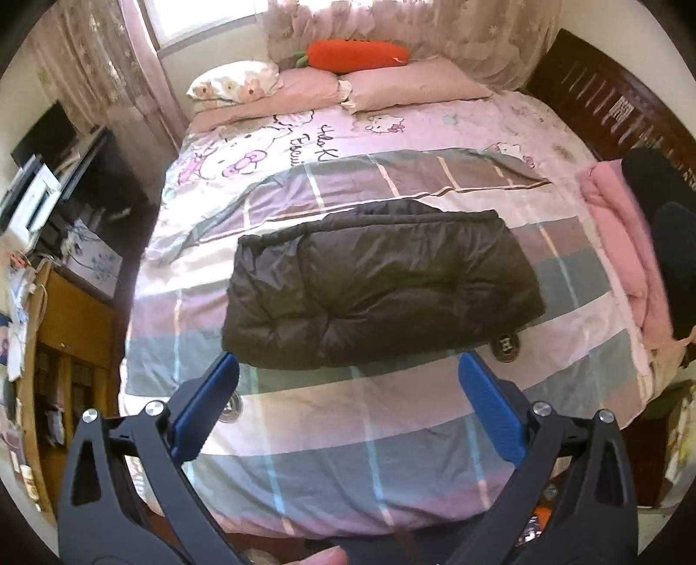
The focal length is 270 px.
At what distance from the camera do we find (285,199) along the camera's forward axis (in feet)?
2.26

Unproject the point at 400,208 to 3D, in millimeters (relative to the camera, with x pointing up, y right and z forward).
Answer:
(140, 106, 519)

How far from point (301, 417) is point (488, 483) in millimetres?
413

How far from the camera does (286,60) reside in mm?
927

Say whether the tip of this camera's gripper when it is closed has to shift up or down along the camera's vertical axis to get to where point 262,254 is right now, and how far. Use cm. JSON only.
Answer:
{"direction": "up", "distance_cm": 7.9}

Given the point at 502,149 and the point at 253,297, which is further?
the point at 502,149

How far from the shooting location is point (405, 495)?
379 millimetres

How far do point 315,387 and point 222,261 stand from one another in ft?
1.23

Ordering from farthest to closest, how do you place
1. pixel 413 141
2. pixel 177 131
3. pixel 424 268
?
pixel 177 131, pixel 413 141, pixel 424 268

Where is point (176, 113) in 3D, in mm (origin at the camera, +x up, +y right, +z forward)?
(894, -930, 1016)

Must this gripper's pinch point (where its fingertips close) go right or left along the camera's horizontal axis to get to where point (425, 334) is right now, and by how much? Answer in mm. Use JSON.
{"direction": "right", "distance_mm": 133}

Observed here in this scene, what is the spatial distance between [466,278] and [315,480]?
483 mm

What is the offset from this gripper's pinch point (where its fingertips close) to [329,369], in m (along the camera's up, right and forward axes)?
(-0.144, -0.036, 0.374)

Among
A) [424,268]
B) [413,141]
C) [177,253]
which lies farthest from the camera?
[413,141]

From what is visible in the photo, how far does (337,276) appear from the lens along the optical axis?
441 millimetres

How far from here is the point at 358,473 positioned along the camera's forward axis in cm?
41.1

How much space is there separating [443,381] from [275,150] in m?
0.84

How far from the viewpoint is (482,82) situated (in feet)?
3.40

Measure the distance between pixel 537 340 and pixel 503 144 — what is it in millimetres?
726

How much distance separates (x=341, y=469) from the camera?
417 millimetres

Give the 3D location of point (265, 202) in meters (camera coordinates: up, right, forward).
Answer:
(0.209, -0.227, 0.691)

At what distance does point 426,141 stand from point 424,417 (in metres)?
0.82

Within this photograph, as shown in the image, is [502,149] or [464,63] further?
[464,63]

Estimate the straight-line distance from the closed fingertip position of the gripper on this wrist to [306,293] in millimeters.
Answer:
325

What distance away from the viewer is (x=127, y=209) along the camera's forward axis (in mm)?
1271

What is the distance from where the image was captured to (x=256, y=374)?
501 mm

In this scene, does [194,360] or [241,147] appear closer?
[194,360]
